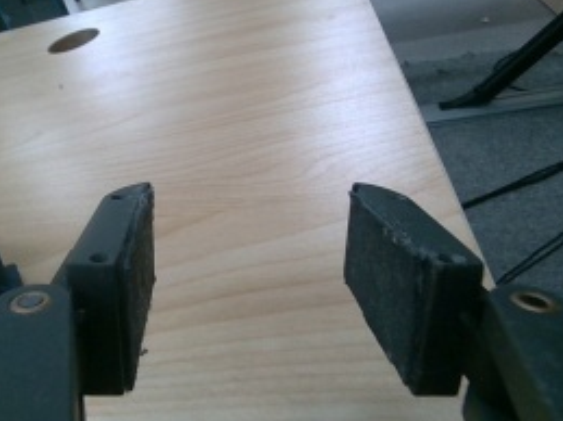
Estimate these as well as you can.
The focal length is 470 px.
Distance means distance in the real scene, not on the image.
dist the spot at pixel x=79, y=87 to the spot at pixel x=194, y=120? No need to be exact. 5 inches.
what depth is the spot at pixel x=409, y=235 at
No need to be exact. 3 inches.
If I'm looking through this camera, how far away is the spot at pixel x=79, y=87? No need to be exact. 13 inches.
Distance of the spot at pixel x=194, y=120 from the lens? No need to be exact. 10 inches.
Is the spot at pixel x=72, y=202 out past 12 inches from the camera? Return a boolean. False
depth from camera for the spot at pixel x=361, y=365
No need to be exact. 5 inches.
